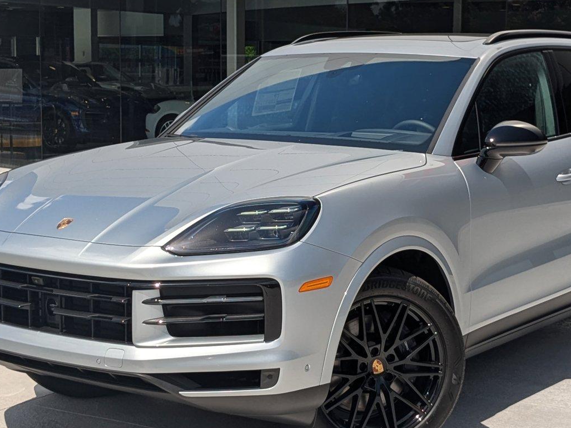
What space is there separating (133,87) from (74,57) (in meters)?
1.49

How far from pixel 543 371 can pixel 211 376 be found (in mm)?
2533

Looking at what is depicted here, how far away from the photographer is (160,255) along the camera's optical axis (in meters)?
3.78

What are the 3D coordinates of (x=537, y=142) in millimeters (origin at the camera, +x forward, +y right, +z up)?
(4642, 1141, 325)

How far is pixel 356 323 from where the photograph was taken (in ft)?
13.5

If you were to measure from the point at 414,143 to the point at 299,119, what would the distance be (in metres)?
0.70

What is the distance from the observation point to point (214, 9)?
46.4 feet

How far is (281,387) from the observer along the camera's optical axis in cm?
379

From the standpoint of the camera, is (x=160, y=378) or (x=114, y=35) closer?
(x=160, y=378)

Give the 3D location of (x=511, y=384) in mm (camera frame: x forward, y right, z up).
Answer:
(5409, 1185, -897)

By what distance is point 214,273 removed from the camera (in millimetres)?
3737

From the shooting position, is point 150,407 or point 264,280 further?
point 150,407

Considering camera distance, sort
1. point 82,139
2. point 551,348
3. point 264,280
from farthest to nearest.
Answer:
point 82,139
point 551,348
point 264,280

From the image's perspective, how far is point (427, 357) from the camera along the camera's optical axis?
171 inches

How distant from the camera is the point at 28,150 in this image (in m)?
17.2

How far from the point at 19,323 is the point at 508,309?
7.38 ft

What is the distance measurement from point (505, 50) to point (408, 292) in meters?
1.67

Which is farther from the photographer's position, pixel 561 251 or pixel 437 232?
pixel 561 251

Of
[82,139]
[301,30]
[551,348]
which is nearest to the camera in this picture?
[551,348]

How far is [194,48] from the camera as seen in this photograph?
14.4m

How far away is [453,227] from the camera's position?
4.49 metres

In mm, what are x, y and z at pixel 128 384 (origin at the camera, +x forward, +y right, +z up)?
(3849, -577, -630)

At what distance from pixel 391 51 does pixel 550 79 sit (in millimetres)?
922
